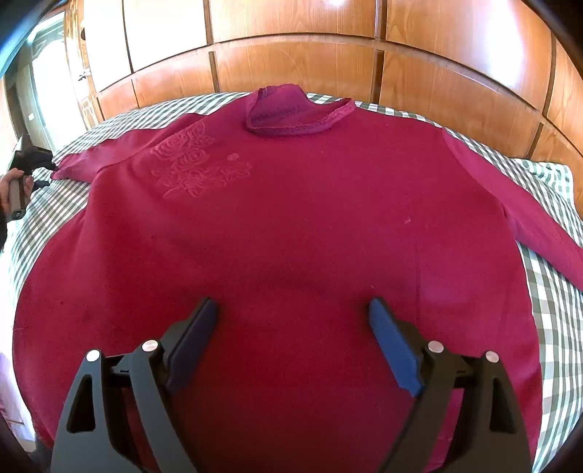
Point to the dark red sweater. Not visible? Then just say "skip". (291, 218)
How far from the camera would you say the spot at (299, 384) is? 8 centimeters
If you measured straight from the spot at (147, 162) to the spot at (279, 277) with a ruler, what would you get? 18 centimeters
